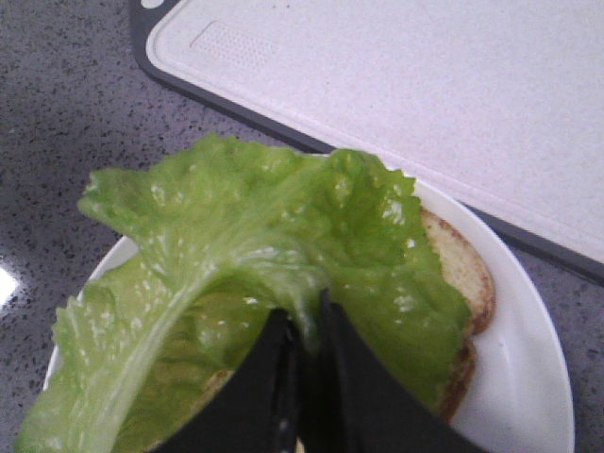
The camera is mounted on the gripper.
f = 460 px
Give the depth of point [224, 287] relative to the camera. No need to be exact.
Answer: The distance from the camera to point [224, 287] is 13 centimetres.
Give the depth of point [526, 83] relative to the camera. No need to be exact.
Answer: The distance from the camera to point [526, 83] is 23 centimetres.
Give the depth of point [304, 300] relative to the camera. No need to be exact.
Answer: The distance from the camera to point [304, 300] is 11 centimetres.
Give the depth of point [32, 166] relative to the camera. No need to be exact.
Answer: The distance from the camera to point [32, 166] is 26 centimetres.
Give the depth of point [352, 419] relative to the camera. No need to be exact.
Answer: The distance from the camera to point [352, 419] is 7 centimetres.
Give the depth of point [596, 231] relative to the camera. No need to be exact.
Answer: The distance from the camera to point [596, 231] is 19 centimetres.
